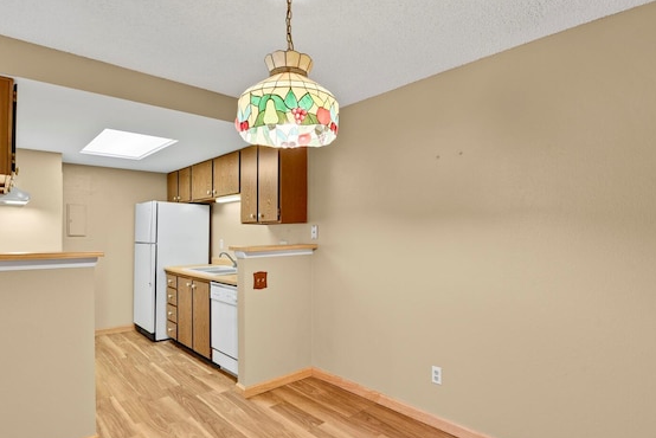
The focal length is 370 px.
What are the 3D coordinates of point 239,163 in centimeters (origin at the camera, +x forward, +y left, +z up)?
(390, 92, 57)

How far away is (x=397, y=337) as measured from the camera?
2.78 meters

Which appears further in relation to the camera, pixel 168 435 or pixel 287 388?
pixel 287 388

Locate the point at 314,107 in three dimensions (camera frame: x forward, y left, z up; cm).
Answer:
(124, 5, 36)

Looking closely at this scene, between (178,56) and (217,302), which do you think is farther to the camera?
(217,302)

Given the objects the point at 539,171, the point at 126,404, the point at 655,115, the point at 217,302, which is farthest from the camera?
the point at 217,302

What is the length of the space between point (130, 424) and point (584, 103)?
11.1ft

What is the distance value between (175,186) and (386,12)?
4.03 m

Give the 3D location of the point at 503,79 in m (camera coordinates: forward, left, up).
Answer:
(2.31, -1.06, 0.84)

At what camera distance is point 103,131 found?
11.0ft

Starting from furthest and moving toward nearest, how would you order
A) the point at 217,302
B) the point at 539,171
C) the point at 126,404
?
the point at 217,302, the point at 126,404, the point at 539,171

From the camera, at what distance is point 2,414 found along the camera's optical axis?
76.3 inches

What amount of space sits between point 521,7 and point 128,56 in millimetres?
2249

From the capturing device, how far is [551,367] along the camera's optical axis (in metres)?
2.06

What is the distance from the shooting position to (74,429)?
214cm

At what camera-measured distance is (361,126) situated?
309cm

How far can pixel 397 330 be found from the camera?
110 inches

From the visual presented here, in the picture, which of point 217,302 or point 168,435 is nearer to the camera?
point 168,435

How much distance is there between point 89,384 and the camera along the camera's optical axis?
220 centimetres

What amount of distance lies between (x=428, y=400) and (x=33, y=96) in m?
3.36

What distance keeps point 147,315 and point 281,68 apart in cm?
418

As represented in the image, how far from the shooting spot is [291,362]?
3.28 m

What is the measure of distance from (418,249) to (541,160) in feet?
3.09
